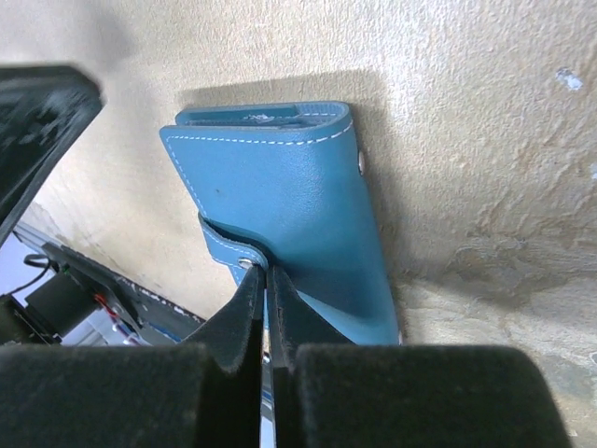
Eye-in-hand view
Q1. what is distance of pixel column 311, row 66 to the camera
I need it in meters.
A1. I'd estimate 0.105 m.

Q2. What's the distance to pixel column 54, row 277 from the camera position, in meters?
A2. About 0.449 m from the camera.

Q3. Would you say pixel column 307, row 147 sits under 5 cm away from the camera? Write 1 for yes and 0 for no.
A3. 0

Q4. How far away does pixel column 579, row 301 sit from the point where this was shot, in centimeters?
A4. That's 10.3 cm.

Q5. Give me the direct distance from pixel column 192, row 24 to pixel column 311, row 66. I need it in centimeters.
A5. Looks like 4.3 cm.

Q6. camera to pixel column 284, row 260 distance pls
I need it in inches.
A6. Around 5.5 in.

